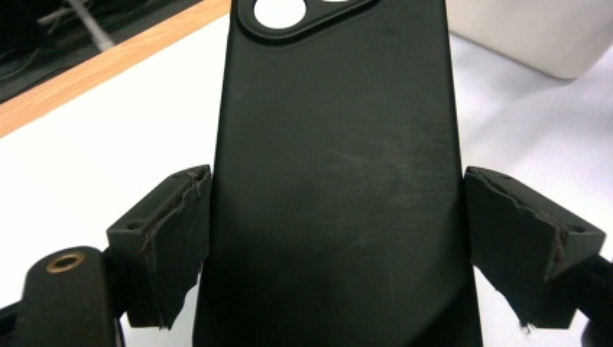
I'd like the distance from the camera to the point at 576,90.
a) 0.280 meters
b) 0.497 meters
a

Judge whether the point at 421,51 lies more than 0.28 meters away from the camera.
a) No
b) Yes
a

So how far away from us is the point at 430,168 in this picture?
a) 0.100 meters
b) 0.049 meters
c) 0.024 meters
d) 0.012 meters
a

